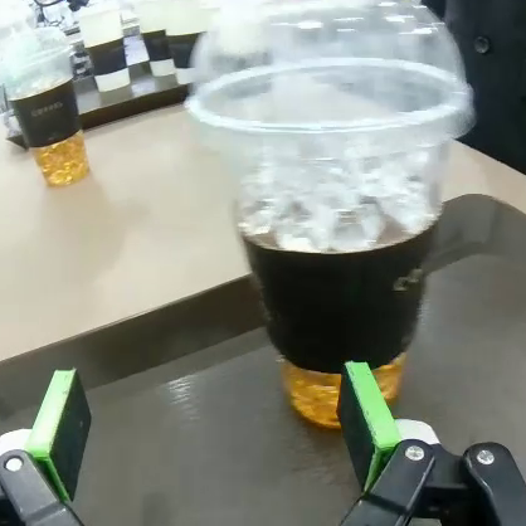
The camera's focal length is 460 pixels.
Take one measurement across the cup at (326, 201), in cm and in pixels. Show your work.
Actual span ≈ 7.1 cm
Edges: (238, 232), (446, 159)
Span in pixels = √((446 - 238)² + (232 - 159)²) = 220 px
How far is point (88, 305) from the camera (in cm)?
30.7
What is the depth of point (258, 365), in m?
0.242
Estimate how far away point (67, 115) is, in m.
0.452
